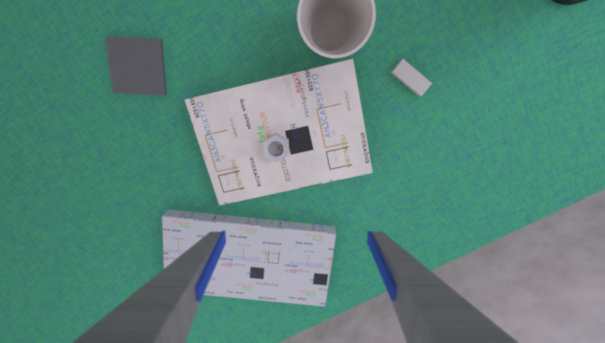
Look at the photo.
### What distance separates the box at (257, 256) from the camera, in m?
0.456 m.

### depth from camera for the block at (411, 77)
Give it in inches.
15.4 in.

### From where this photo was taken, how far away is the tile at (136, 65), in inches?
15.7 in.

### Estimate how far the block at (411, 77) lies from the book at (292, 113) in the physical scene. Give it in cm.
16.2 cm.

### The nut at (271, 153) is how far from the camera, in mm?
400 mm.

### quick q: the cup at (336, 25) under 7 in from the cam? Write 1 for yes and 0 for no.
0

